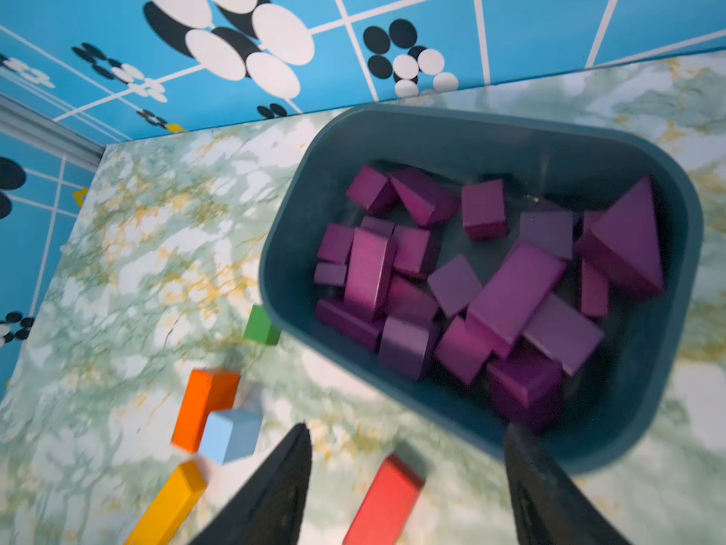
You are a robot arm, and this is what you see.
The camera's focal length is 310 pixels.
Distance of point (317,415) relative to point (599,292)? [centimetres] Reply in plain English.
The straight-line distance between point (599,292) and point (317,415) is 21.5 centimetres.
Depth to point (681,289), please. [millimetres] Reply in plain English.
Along the camera's viewing axis, point (681,289) is 115 millimetres out.
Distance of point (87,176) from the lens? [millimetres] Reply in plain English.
Point (87,176) has a depth from the camera of 609 millimetres.
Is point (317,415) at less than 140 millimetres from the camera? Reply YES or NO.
NO
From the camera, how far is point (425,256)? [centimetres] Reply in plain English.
In camera coordinates, point (425,256) has a depth of 21.3 centimetres.
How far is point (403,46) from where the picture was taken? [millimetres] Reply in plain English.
Point (403,46) appears at a camera distance of 262 millimetres.
